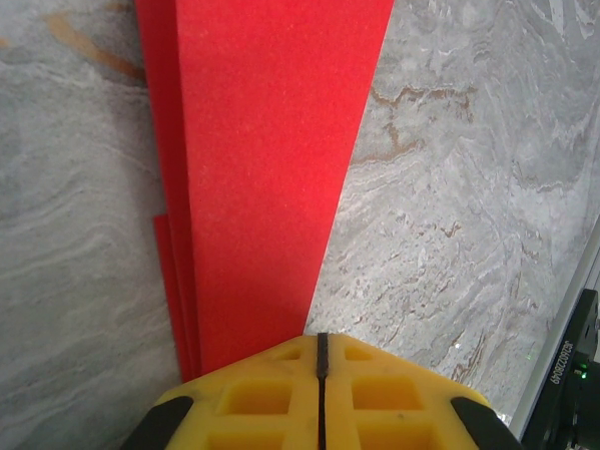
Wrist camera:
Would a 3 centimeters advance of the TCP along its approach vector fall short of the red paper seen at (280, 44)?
No
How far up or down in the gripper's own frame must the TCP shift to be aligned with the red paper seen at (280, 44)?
6.8 centimeters up
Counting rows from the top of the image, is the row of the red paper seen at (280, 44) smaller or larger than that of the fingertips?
Smaller
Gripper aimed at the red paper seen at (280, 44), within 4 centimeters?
No
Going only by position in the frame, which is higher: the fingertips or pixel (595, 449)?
The fingertips
